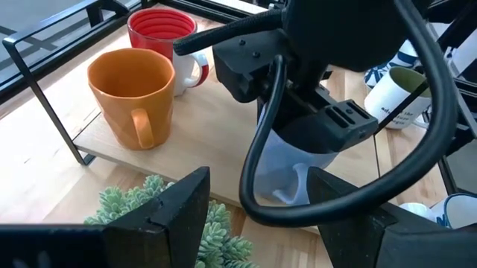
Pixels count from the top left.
Lining the jaws up with the pink-red mug @ (158,25) requires a translation of 12.6 centimeters to the left and 8.6 centimeters up.
In the pointing direction, the distance still to close between the jaws and the orange mug @ (131,74) is 19.7 centimeters.
I need to move sideways to line up with the spiky plant @ (218,249), and the move is 2.7 centimeters to the left.
According to the wrist camera, the spiky plant @ (218,249) sits relative to the claw's center line at 8.6 centimeters down.
I need to move sideways to line up with the orange mug @ (131,74), and the move is 14.0 centimeters to the left.
The axial distance from the jaws to the spiky plant @ (218,249) is 4.5 centimeters.
The up/down offset of the orange mug @ (131,74) from the tool axis, in the gripper's own frame, is 2.6 centimeters up.
The along-axis distance from the fingertips to the pink-red mug @ (158,25) works out to 27.4 centimeters.
